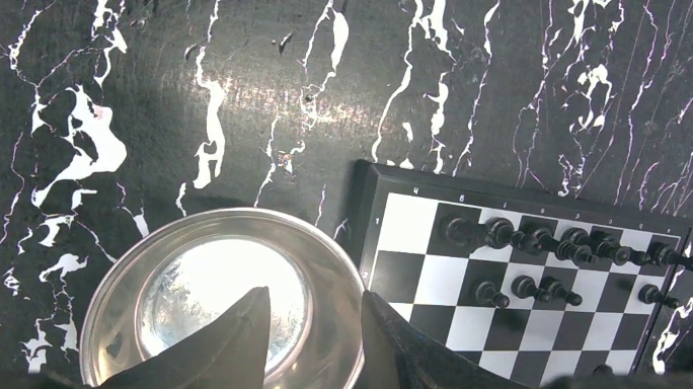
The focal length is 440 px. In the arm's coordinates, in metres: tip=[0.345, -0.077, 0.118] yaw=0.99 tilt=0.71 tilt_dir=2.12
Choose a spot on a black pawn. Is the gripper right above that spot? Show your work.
Black pawn: pixel (651, 297)
Going straight down, the gripper lands at: (258, 240)
Gap right in the image ~ 0.295 m
Gap up in the image ~ -0.063 m
Image right, in the arm's axes = (cos(yaw), sin(yaw)) = (cos(0.99), sin(0.99)) = (0.549, 0.836)
Image up, in the arm's axes = (-sin(yaw), cos(yaw)) = (-0.836, 0.549)
Move = gap right * image right + gap up * image up = 0.295 * (0.549, 0.836) + (-0.063) * (-0.836, 0.549) = (0.215, 0.212) m
Goal = tip + move = (0.345, -0.077) + (0.215, 0.212) = (0.560, 0.135) m
Length of the move = sqrt(0.215**2 + 0.212**2) = 0.302 m
Lined up (within 0.02 m)? 0.302 >= 0.02, so no
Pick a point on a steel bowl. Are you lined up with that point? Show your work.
Steel bowl: pixel (228, 251)
Going straight down, the gripper lands at: (258, 240)
Gap right in the image ~ -0.015 m
Gap up in the image ~ -0.008 m
Image right, in the arm's axes = (cos(yaw), sin(yaw)) = (cos(0.99), sin(0.99)) = (0.549, 0.836)
Image up, in the arm's axes = (-sin(yaw), cos(yaw)) = (-0.836, 0.549)
Move = gap right * image right + gap up * image up = -0.015 * (0.549, 0.836) + (-0.008) * (-0.836, 0.549) = (-0.002, -0.017) m
Goal = tip + move = (0.345, -0.077) + (-0.002, -0.017) = (0.343, -0.094) m
Length of the move = sqrt((-0.002)**2 + (-0.017)**2) = 0.017 m
Lined up (within 0.02 m)? 0.017 < 0.02, so yes
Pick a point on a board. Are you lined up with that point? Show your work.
Board: pixel (532, 340)
Going straight down, the gripper lands at: (258, 240)
Gap right in the image ~ 0.193 m
Gap up in the image ~ -0.088 m
Image right, in the arm's axes = (cos(yaw), sin(yaw)) = (cos(0.99), sin(0.99)) = (0.549, 0.836)
Image up, in the arm's axes = (-sin(yaw), cos(yaw)) = (-0.836, 0.549)
Move = gap right * image right + gap up * image up = 0.193 * (0.549, 0.836) + (-0.088) * (-0.836, 0.549) = (0.180, 0.113) m
Goal = tip + move = (0.345, -0.077) + (0.180, 0.113) = (0.525, 0.036) m
Length of the move = sqrt(0.180**2 + 0.113**2) = 0.213 m
Lined up (within 0.02 m)? 0.213 >= 0.02, so no
